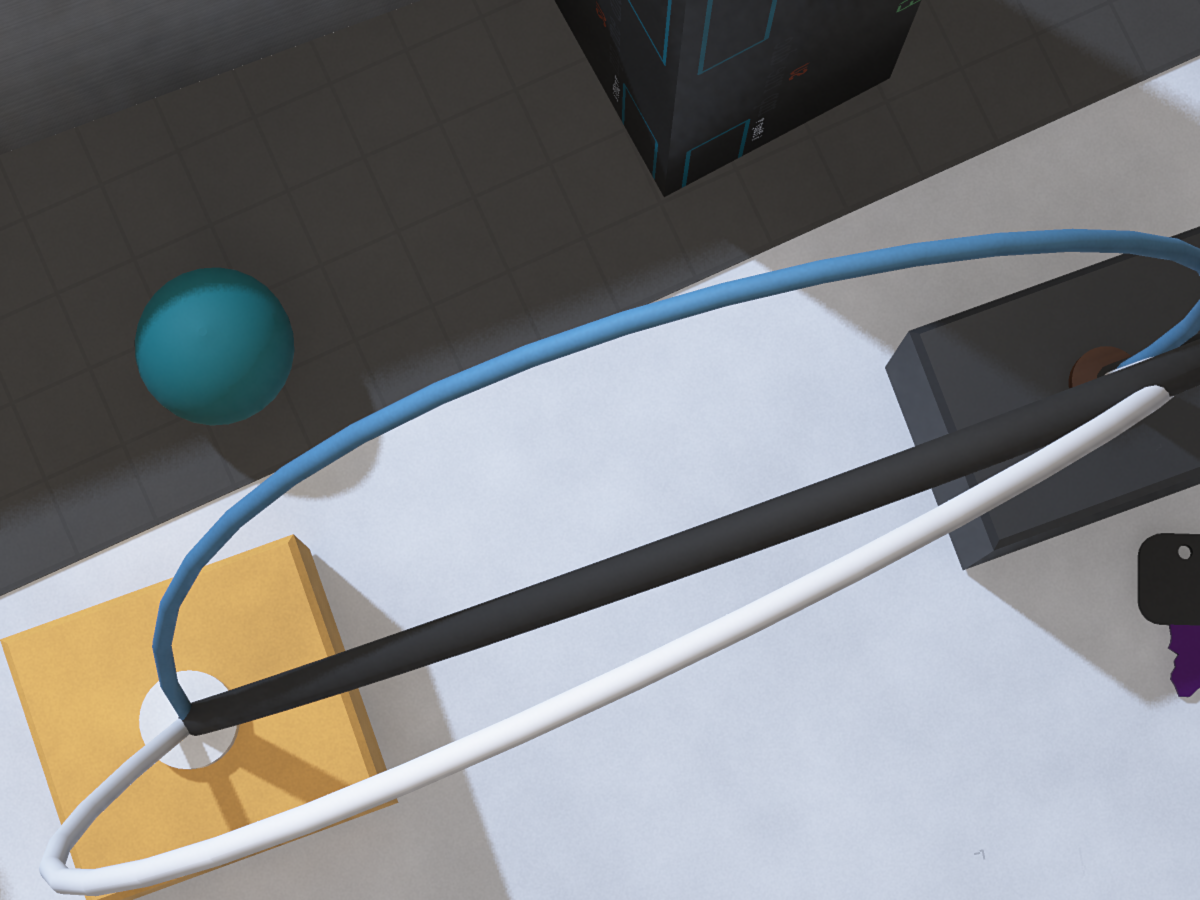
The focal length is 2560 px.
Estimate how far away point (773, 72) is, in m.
0.646
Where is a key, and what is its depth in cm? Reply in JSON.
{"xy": [1173, 600], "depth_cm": 70.3}
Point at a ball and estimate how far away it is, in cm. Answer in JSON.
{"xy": [214, 346], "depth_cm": 67.2}
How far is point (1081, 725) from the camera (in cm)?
70.2
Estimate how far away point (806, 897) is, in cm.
69.5
